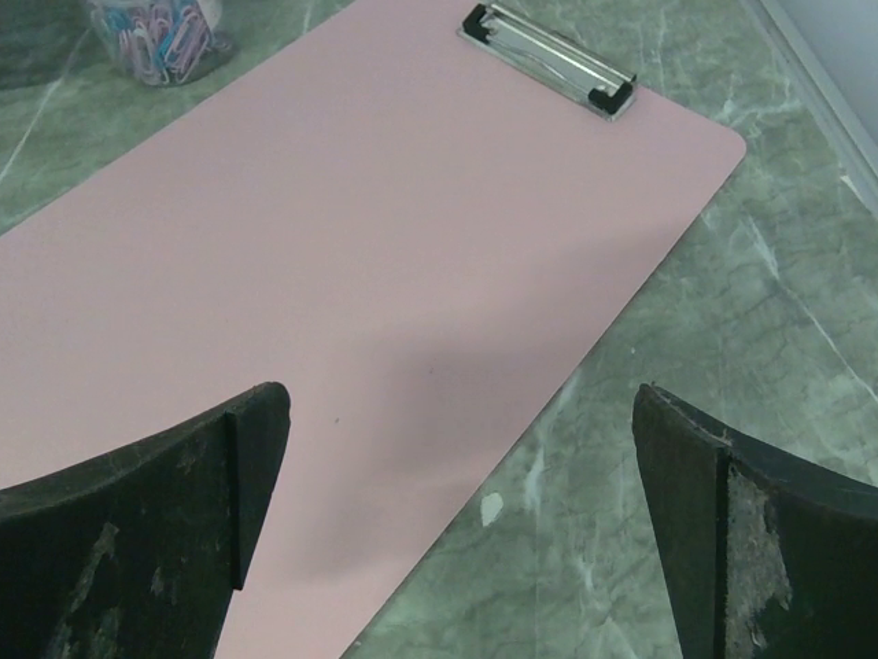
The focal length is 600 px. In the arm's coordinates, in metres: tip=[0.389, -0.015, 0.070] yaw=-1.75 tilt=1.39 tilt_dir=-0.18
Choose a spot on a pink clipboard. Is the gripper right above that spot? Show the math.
Pink clipboard: pixel (379, 239)
Going straight down, the gripper lands at: (458, 472)
Gap right in the picture ≈ -0.036 m
Gap up in the picture ≈ 0.096 m
Picture right, in the arm's axes = (cos(yaw), sin(yaw)) = (cos(-1.75), sin(-1.75)) = (-0.178, -0.984)
Picture up, in the arm's axes = (-sin(yaw), cos(yaw)) = (0.984, -0.178)
Move = gap right × picture right + gap up × picture up = -0.036 × (-0.178, -0.984) + 0.096 × (0.984, -0.178) = (0.101, 0.018) m
New position = tip + move = (0.389, -0.015) + (0.101, 0.018) = (0.490, 0.003) m
Length of the move = √(0.101² + 0.018²) = 0.103 m
Lined up (within 0.02 m)? 0.103 ≥ 0.02, so no
